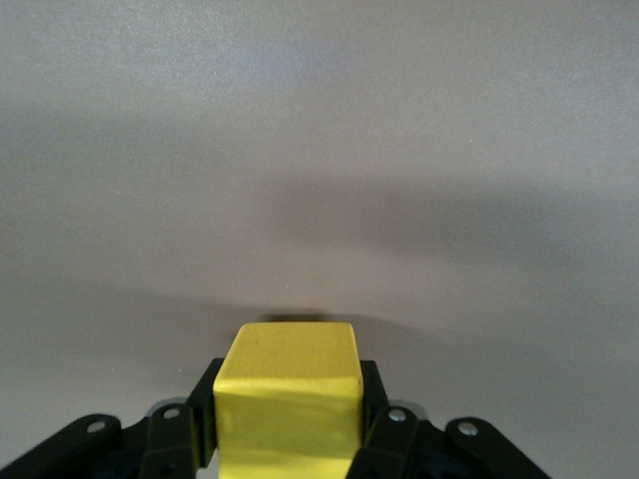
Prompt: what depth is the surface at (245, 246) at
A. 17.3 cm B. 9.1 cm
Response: A

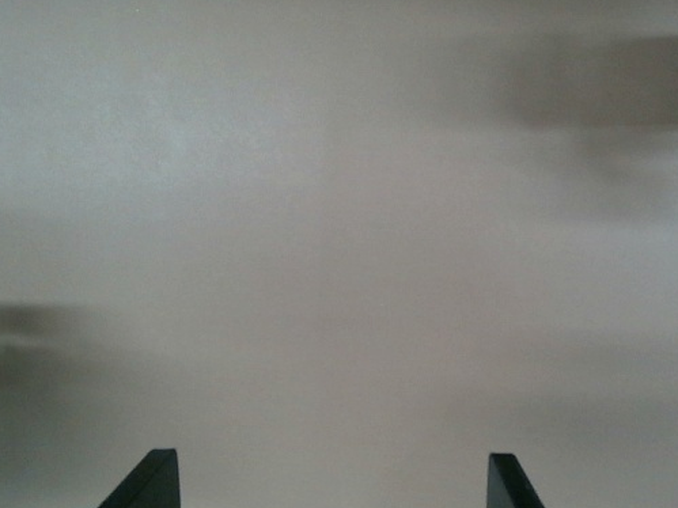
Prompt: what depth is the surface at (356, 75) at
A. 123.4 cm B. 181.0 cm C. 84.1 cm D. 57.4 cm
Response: D

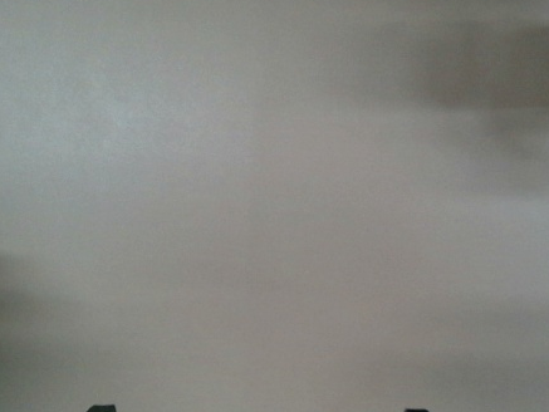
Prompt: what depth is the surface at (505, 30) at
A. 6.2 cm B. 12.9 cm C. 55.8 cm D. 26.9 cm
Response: C

